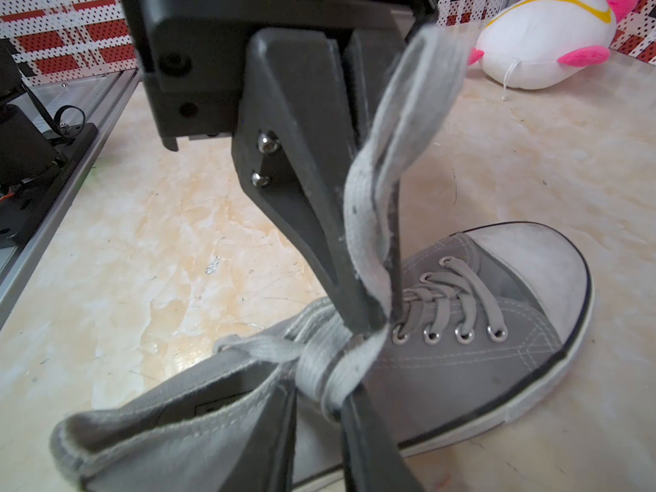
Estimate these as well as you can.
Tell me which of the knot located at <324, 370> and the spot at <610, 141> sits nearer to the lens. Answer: I'd say the knot located at <324, 370>.
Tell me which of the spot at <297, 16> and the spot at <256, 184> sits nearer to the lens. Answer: I'd say the spot at <297, 16>.
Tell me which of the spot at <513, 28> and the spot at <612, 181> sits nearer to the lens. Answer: I'd say the spot at <612, 181>.
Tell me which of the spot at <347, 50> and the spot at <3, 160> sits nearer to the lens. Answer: I'd say the spot at <347, 50>.
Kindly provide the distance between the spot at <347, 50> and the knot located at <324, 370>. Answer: About 3.6 inches apart.
